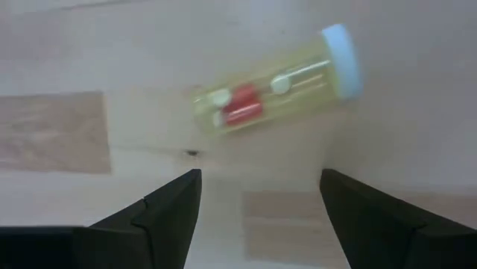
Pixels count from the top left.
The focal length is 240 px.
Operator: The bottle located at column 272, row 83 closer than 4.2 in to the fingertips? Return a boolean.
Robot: true
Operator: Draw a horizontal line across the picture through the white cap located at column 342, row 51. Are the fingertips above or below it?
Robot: below
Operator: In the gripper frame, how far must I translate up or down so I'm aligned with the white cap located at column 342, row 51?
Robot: 2 in up
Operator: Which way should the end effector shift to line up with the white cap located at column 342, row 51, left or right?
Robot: right
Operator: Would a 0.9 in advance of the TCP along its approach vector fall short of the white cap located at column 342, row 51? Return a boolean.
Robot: false
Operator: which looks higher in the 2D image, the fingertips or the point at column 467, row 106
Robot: the point at column 467, row 106
